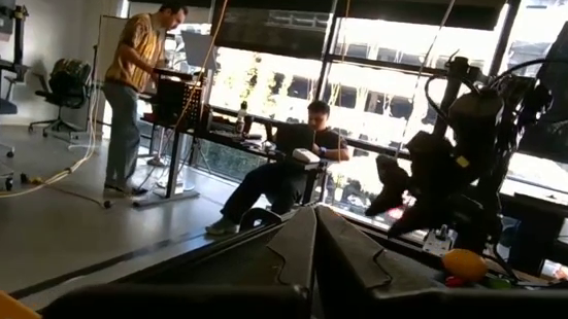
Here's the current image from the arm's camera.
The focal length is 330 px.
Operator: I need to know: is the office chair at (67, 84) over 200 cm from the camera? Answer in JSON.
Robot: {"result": true}
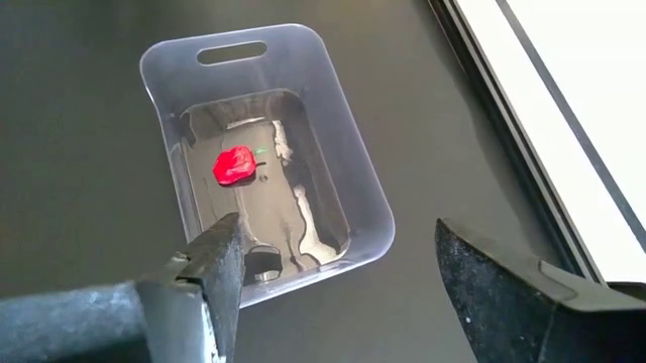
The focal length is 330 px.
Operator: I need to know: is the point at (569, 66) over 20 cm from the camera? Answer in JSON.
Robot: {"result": true}
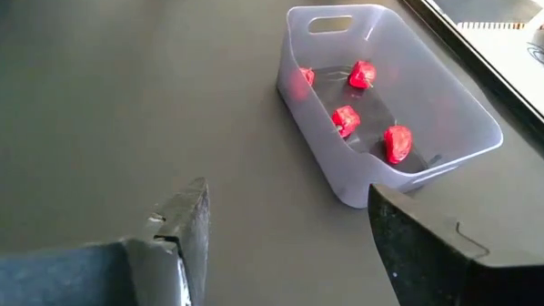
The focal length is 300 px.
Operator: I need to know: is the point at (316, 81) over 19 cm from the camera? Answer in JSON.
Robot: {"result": true}
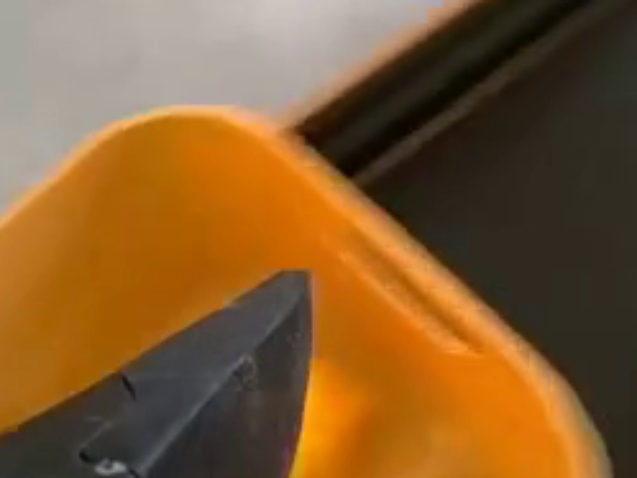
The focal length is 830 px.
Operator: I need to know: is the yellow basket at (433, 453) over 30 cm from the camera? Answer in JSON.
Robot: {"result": false}
